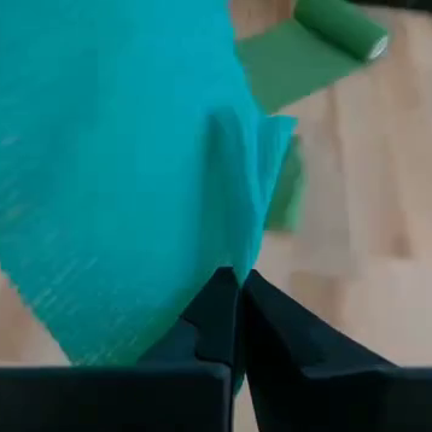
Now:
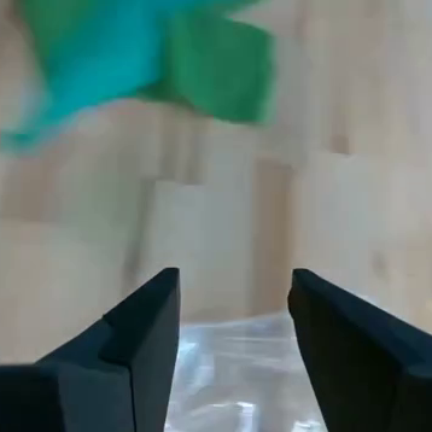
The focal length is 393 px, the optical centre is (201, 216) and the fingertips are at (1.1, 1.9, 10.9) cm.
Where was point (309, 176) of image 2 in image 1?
[362, 288]
